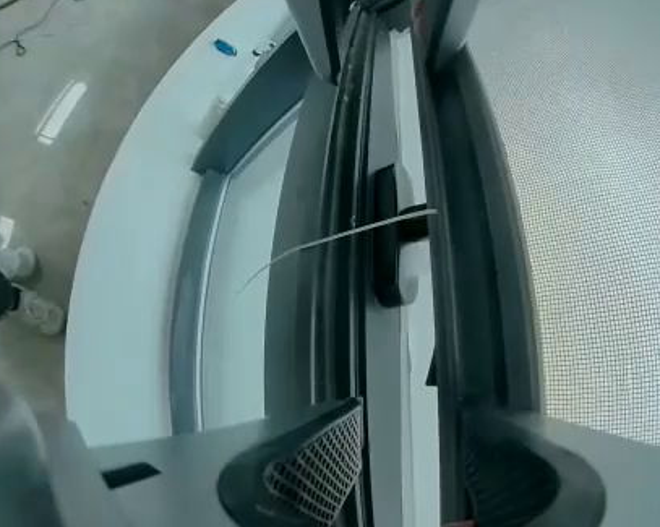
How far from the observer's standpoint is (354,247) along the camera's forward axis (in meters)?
0.170

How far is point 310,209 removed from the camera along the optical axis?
0.193m

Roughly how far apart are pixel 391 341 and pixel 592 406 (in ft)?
0.468

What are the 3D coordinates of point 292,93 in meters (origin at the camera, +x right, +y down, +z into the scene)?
(-0.103, -0.382, 0.518)

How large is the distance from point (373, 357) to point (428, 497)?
0.130m

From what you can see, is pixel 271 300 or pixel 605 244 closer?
pixel 605 244

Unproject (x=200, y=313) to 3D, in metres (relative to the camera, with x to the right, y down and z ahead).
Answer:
(-0.378, 0.136, 0.700)

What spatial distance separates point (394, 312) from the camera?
0.580ft

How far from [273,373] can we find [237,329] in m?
0.413

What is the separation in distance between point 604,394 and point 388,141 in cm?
27.0

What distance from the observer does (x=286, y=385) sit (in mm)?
169

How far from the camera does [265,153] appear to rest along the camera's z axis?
0.664 m

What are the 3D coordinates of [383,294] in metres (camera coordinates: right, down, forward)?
(0.036, 0.021, 0.164)

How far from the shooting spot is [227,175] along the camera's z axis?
81.0cm

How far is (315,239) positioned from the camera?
0.577 feet

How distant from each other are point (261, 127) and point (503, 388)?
2.379 feet

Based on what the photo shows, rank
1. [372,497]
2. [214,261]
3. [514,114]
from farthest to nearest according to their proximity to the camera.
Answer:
[214,261], [514,114], [372,497]

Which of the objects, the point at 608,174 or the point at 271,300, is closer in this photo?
the point at 608,174

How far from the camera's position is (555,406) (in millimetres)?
93

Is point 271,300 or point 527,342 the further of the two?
point 271,300

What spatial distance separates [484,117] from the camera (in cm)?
10.8

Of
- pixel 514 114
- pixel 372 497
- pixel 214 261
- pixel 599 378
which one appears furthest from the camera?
pixel 214 261

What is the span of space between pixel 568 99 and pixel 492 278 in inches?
7.39
